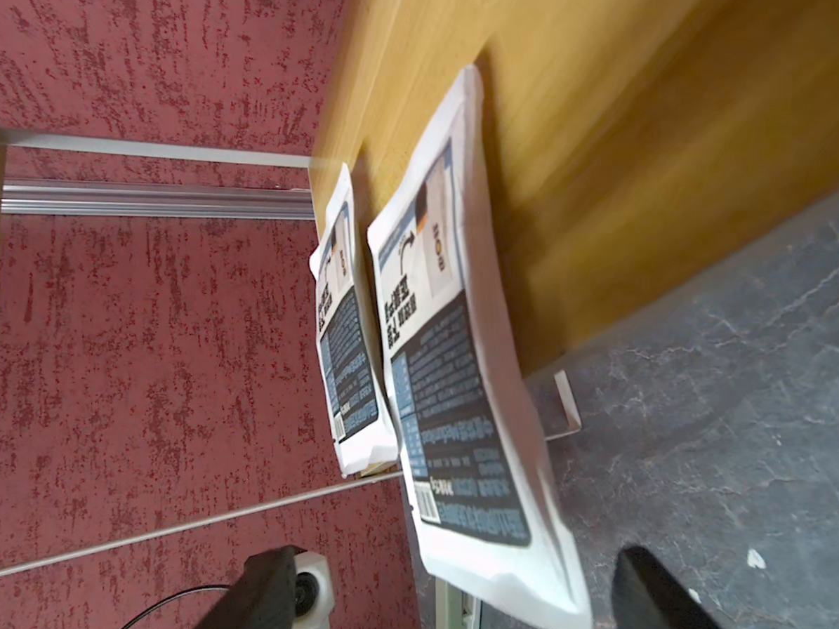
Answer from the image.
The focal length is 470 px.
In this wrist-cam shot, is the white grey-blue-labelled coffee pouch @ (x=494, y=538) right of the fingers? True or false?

true

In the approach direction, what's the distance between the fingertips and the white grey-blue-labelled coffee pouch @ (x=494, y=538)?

1.7 cm

